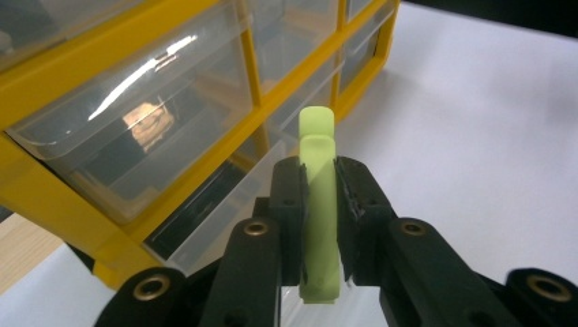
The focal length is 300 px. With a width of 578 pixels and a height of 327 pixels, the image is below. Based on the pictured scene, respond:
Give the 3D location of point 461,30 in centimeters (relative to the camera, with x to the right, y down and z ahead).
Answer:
(28.3, -21.9, 48.2)

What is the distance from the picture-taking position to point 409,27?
0.49 meters

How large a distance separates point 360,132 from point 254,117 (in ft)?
0.60

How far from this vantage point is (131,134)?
0.14 metres

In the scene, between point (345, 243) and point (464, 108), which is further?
point (464, 108)

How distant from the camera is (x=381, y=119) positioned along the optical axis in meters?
0.37

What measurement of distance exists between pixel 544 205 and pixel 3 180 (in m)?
0.41

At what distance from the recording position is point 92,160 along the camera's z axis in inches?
5.08

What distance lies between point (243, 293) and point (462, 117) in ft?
1.30

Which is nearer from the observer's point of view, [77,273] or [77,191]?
[77,191]

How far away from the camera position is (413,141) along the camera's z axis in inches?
13.74

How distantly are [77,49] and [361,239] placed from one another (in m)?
0.11

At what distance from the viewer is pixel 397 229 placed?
7.0 centimetres

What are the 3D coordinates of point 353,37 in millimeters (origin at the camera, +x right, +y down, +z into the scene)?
(64, -125, 291)

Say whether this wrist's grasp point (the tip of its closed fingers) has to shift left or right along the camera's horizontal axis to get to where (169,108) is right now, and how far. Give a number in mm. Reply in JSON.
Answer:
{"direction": "left", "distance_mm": 71}

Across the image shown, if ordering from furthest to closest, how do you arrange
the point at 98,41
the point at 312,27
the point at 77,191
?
1. the point at 312,27
2. the point at 77,191
3. the point at 98,41

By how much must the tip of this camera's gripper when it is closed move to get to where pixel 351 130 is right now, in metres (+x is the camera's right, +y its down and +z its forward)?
(0.066, -0.048, 0.248)

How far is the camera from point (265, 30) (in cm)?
18.7

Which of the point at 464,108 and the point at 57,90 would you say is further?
the point at 464,108

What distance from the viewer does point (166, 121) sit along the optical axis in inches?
6.09

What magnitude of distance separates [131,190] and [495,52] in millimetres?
524

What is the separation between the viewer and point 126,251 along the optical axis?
15.4cm

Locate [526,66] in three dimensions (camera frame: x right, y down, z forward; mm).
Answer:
(344, -142, 425)

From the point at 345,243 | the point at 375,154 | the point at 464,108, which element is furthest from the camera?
the point at 464,108

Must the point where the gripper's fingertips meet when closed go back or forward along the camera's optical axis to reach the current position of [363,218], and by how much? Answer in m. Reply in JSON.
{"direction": "back", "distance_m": 0.039}

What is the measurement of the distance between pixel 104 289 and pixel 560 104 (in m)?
0.56

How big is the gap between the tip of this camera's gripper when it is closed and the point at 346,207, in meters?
0.03
